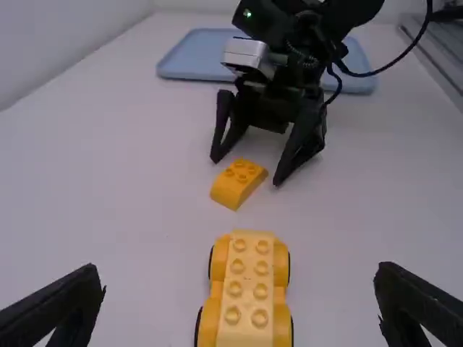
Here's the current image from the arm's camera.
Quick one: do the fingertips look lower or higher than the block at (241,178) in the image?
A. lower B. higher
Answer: A
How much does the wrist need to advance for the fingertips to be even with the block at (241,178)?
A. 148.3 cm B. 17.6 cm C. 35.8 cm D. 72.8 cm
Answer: B
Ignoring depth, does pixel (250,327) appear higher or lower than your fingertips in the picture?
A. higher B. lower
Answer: B
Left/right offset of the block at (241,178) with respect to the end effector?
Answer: 0.4 cm to the right
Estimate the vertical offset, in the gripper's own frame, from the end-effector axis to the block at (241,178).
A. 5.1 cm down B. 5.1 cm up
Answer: A
